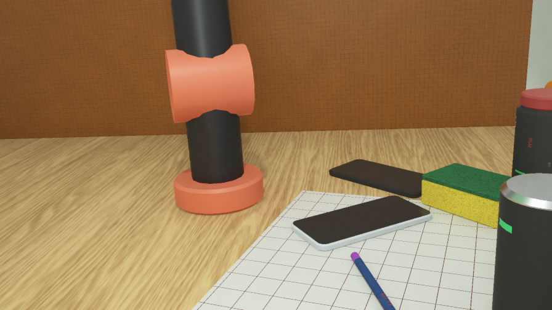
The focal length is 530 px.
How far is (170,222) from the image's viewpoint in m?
0.66

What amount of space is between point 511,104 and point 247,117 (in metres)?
0.50

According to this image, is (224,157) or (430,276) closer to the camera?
(430,276)

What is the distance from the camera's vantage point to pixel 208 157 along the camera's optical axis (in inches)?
26.41

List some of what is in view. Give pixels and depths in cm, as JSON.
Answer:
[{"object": "sponge", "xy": [464, 192], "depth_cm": 60.7}, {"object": "phone", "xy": [360, 222], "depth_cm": 60.3}]

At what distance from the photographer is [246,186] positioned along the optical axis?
0.67 m

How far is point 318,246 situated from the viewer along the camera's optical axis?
558mm

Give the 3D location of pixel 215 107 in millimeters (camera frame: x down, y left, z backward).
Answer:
(-58, 74, -651)

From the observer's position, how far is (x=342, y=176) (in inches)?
30.18

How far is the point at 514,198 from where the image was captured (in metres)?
0.36

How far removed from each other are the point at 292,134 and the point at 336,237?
0.48 metres

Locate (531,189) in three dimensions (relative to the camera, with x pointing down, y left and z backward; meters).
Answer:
(0.024, -0.180, -0.370)

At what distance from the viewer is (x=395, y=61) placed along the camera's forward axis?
987 mm

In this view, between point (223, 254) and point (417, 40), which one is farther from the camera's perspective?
point (417, 40)

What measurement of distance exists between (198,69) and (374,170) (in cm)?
30.5

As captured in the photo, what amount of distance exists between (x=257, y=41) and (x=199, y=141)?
400 mm

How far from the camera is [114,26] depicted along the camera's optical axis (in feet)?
3.40
